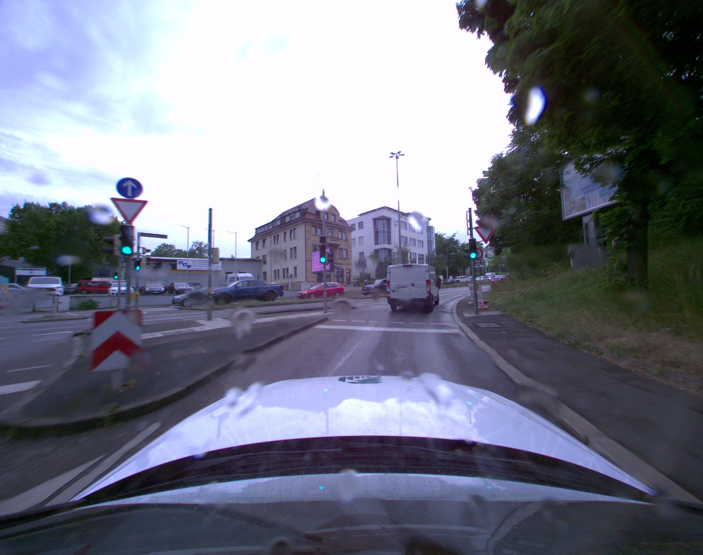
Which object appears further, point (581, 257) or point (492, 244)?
point (492, 244)

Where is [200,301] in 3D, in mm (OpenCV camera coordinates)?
(-11861, 1949, 20045)

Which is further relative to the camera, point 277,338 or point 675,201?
point 675,201

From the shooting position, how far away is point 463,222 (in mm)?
10358

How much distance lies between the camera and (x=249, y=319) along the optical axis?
9.70 meters

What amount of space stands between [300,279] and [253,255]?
18.0m

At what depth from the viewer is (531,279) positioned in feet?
46.1

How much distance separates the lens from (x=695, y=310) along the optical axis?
4050 millimetres

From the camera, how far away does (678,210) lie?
7782 millimetres

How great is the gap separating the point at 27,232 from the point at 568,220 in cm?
7202

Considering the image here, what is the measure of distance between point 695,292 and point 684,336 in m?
1.14

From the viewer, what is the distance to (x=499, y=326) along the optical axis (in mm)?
7538

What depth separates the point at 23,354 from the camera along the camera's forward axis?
5.64 metres

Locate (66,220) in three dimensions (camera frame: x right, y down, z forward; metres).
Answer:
(-51.34, -9.74, 46.49)

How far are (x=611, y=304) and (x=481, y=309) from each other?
19.3 feet

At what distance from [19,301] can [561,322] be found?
110 ft

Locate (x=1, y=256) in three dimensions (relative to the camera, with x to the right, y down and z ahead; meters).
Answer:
(-57.93, -3.11, 42.88)

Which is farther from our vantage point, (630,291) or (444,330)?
(444,330)

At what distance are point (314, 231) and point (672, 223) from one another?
143ft

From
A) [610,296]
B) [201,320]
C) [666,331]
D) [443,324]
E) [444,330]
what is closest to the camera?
[666,331]

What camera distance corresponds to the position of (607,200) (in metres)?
6.50

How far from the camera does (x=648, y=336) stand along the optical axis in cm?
428

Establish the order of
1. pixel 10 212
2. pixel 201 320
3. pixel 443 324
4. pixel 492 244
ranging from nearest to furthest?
1. pixel 443 324
2. pixel 201 320
3. pixel 492 244
4. pixel 10 212
